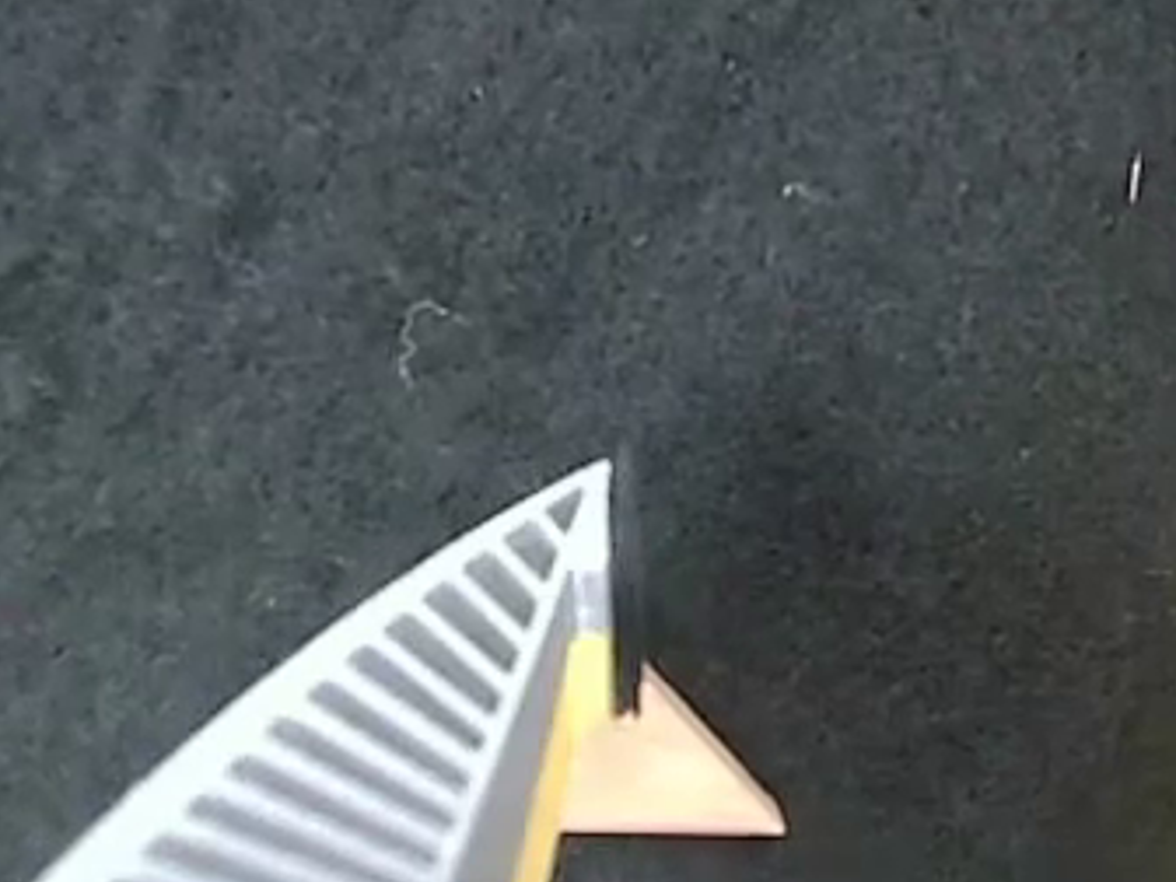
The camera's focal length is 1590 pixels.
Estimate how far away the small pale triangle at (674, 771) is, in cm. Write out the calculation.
Actual size ≈ 1.3 cm
Edge pixels: (673, 833), (677, 694)
Size in the image = √((677 - 673)² + (833 - 694)²) = 139 px
Depth = focal length · actual size / size in the image = 1590 · 1.3 / 139 = 14.9 cm
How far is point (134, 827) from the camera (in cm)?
8.9
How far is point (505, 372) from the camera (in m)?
0.143
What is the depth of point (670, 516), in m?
0.145
